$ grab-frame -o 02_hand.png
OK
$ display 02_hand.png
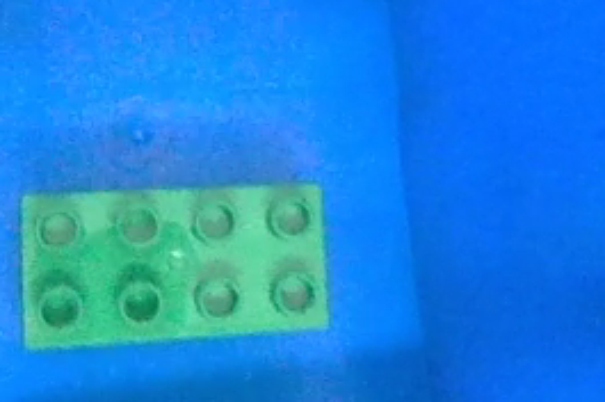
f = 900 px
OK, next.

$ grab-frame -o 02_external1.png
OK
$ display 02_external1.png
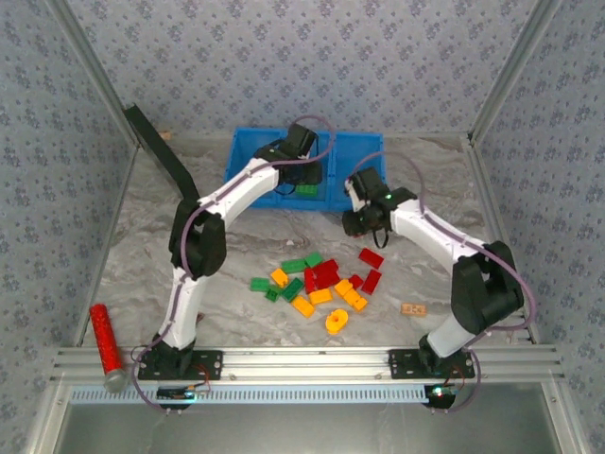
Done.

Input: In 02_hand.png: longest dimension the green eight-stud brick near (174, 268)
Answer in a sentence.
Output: At full length, the green eight-stud brick near (174, 268) measures close to 6.3 cm.
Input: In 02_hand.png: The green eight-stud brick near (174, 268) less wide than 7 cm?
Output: yes
